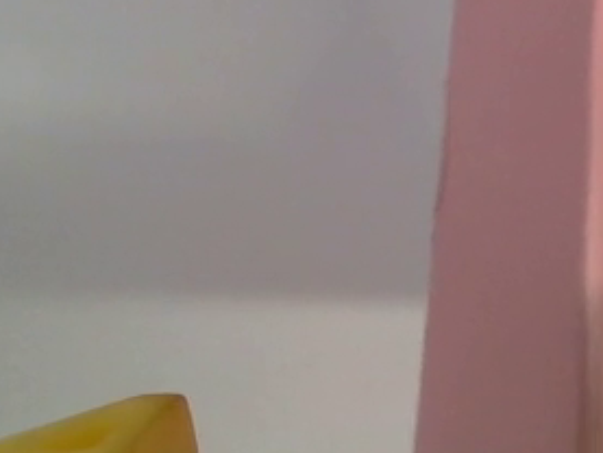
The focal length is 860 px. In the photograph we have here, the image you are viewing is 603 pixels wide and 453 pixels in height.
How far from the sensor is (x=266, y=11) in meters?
0.312

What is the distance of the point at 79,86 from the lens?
266 mm

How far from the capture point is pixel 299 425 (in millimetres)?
245

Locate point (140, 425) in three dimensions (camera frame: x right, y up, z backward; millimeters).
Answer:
(-15, -19, -88)

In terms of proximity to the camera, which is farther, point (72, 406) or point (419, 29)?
point (419, 29)

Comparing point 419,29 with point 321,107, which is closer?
point 321,107

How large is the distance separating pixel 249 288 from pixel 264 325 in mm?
12

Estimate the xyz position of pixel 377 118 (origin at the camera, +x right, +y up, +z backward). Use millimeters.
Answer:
(28, 39, -311)

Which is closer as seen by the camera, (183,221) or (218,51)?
(183,221)

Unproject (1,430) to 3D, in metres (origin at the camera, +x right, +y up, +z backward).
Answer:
(-0.068, -0.046, -0.215)

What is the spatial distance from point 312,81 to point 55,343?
0.128 meters

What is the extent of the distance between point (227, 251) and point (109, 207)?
0.035 meters

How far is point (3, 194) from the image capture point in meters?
0.241

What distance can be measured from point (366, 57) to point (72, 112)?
0.376 feet

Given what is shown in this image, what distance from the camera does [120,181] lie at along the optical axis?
257 mm

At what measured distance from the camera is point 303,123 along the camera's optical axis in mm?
295

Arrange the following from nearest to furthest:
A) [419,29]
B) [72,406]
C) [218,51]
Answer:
[72,406] → [218,51] → [419,29]

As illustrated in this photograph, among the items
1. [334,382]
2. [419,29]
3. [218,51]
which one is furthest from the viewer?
[419,29]

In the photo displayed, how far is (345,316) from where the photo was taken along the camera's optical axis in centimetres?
26.7

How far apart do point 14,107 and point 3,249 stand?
44 mm

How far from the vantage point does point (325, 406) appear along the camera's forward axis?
0.251m

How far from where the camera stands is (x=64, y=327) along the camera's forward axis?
0.759 feet

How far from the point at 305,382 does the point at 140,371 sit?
0.152ft
